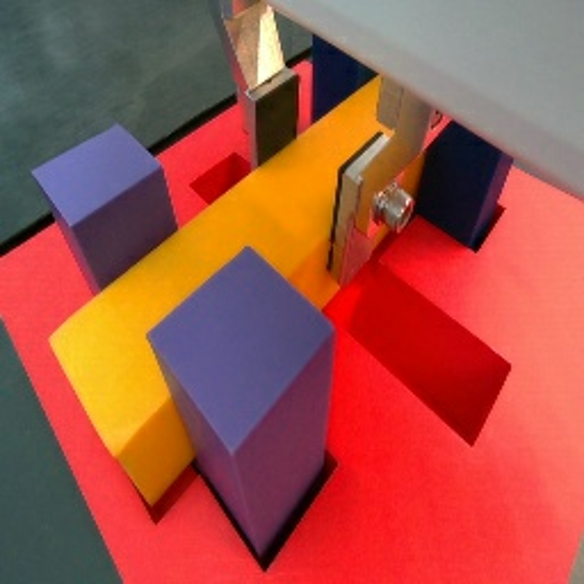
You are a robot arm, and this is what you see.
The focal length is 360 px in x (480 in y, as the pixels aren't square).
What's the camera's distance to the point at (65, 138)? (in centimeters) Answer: 27.2 centimeters from the camera.
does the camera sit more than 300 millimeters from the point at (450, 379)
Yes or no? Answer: No.
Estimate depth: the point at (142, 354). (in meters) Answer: That's 0.097 meters.
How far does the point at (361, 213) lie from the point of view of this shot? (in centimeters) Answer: Close to 11.1 centimeters.
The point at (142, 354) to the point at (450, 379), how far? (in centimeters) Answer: About 13.2 centimeters, straight-line.
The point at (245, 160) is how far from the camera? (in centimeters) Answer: About 20.8 centimeters from the camera.
